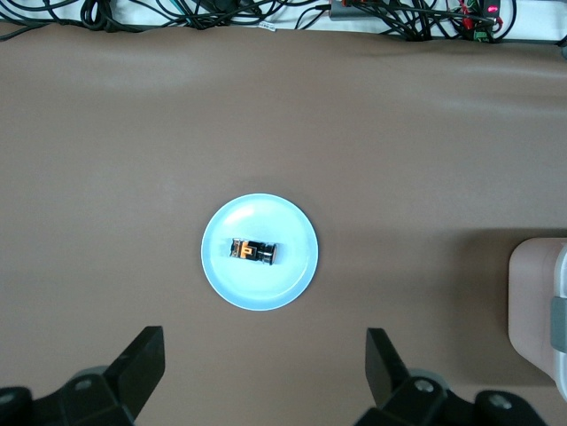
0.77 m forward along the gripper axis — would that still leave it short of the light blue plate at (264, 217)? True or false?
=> False
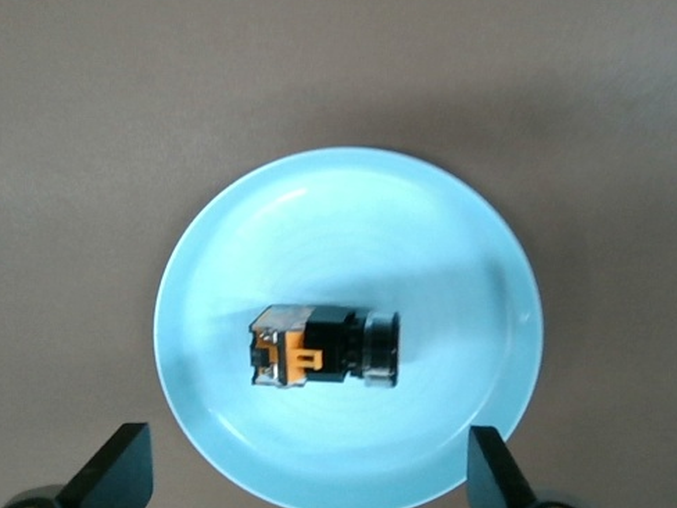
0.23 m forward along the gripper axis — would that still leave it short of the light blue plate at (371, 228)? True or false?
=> False
